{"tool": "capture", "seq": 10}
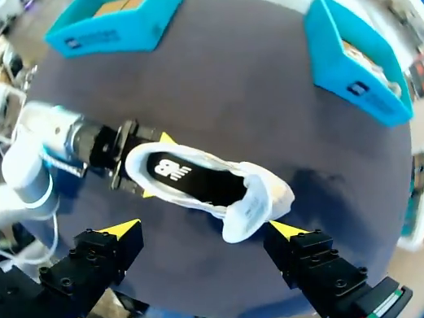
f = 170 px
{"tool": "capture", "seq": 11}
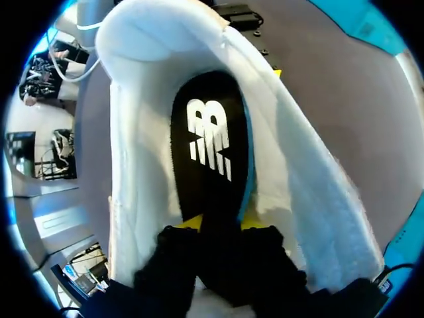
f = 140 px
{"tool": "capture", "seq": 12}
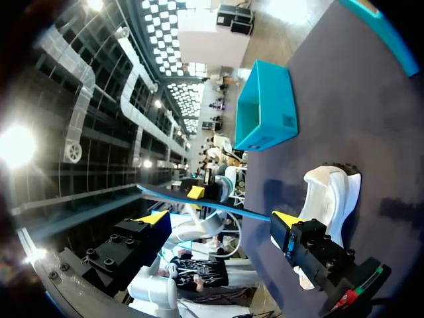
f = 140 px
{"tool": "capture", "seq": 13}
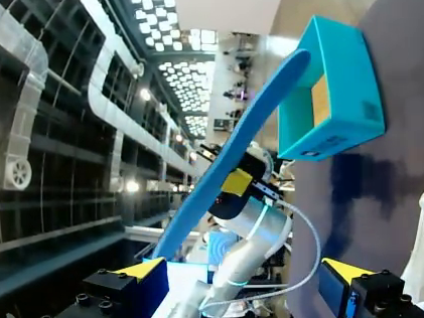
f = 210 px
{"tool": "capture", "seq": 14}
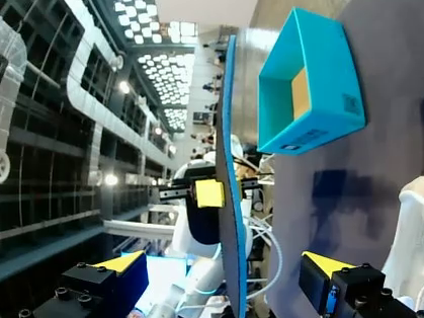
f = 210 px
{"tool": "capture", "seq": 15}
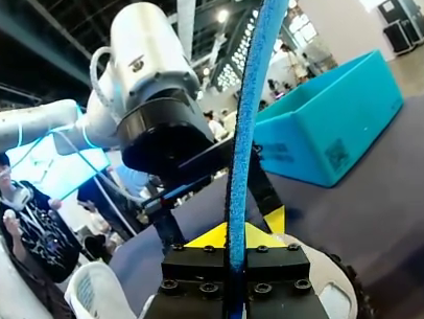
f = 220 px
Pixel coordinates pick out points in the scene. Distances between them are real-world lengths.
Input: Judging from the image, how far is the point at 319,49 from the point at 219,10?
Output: 373.8 cm
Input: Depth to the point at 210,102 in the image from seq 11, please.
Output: 8.8 cm
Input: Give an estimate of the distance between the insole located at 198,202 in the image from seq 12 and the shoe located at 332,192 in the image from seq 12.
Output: 22.5 cm
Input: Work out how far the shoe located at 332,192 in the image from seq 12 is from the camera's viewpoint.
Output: 16.6 cm
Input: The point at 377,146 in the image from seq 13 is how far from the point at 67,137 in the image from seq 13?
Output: 619.0 cm
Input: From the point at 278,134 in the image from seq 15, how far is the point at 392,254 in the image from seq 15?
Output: 28.2 cm
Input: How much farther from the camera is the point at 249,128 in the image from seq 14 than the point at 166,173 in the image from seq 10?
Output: 435.5 cm
